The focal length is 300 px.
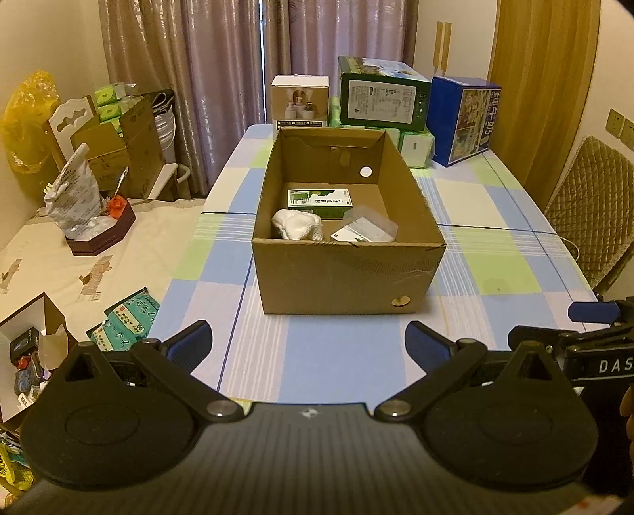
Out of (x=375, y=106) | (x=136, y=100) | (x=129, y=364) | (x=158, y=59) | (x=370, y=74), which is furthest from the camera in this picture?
(x=158, y=59)

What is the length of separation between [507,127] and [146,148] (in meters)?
1.483

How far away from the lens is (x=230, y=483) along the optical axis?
38 mm

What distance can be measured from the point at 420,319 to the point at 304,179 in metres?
0.381

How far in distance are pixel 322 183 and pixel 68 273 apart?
3.016 feet

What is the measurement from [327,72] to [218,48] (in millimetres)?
630

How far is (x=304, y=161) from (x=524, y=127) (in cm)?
84.1

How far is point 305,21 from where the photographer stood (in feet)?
3.953

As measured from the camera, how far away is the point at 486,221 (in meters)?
0.549

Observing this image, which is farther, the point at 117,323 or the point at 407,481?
the point at 117,323

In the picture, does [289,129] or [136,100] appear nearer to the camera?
[289,129]

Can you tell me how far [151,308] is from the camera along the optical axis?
68.4 centimetres

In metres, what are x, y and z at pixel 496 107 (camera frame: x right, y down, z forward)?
(0.572, -0.441, 0.696)

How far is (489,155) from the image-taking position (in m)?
0.789

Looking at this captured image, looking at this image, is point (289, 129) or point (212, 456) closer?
point (212, 456)

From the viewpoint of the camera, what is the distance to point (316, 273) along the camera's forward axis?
1.087 feet

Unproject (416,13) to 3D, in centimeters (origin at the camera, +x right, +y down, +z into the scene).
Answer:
(56.8, -126.1, 111.2)

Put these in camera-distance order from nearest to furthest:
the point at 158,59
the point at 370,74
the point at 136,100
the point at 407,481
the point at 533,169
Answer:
the point at 407,481, the point at 370,74, the point at 533,169, the point at 136,100, the point at 158,59

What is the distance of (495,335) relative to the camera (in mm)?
358

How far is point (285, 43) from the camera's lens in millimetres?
1283

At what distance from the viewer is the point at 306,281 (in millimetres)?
342

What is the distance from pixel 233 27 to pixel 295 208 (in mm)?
1371

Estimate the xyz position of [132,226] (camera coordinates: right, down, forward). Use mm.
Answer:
(-656, -95, 957)
